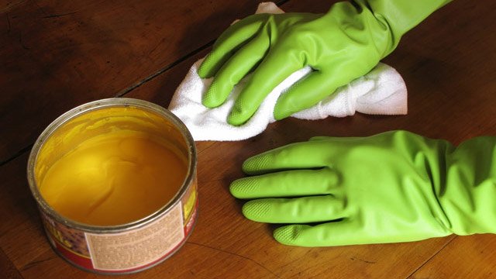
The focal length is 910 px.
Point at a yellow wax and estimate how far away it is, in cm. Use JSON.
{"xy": [114, 179], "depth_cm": 64.8}
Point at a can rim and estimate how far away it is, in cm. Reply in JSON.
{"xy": [98, 107], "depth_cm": 64.7}
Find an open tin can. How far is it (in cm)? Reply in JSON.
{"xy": [134, 229], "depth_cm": 58.0}
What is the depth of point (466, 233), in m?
0.653
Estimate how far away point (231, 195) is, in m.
0.678
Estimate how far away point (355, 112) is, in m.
0.733
